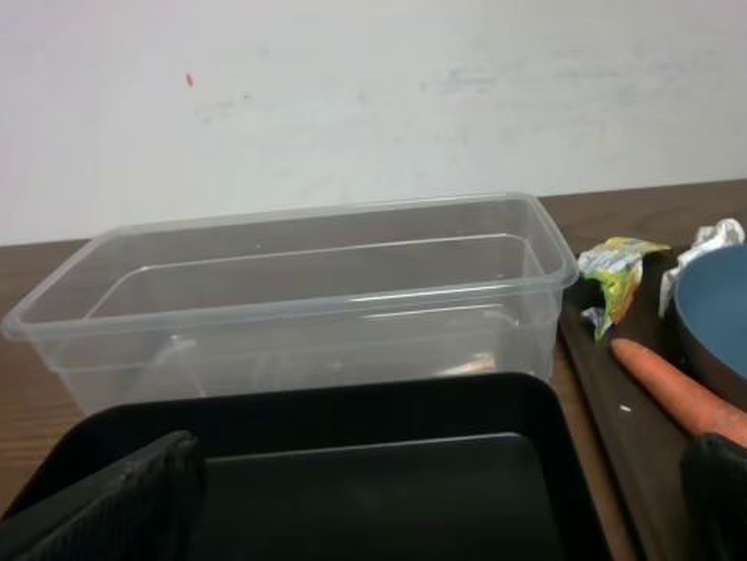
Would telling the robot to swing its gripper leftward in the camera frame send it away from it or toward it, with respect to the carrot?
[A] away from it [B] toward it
[A] away from it

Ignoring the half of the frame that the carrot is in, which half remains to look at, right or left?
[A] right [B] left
[B] left

